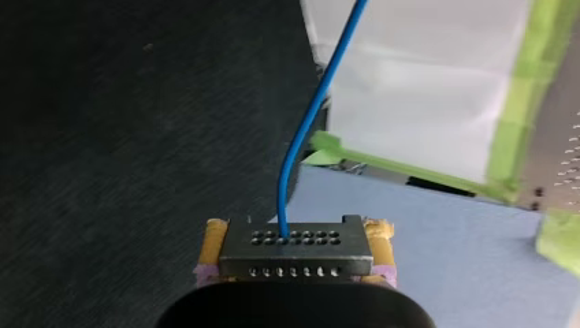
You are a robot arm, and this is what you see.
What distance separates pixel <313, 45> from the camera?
0.637 m
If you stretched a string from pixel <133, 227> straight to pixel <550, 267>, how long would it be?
0.617 m
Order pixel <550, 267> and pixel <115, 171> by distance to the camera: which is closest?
pixel <115, 171>
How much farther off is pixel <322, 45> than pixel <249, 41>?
0.083 m
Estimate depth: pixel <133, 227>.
0.462 m
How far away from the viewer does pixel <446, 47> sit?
0.508 m
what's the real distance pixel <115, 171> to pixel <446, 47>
0.413 m
